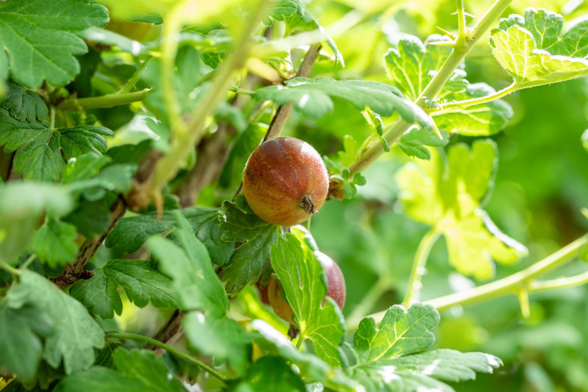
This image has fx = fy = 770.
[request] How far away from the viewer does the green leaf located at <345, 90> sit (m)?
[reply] I'd say 0.156m.
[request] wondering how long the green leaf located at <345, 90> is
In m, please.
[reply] close to 0.034m
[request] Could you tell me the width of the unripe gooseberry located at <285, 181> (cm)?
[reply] Somewhere near 1.9cm.
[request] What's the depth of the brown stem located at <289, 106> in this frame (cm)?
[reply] 18.8cm or so.
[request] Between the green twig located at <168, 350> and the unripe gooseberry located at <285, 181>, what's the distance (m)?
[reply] Somewhere around 0.045m.
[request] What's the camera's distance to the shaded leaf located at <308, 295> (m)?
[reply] About 0.160m.
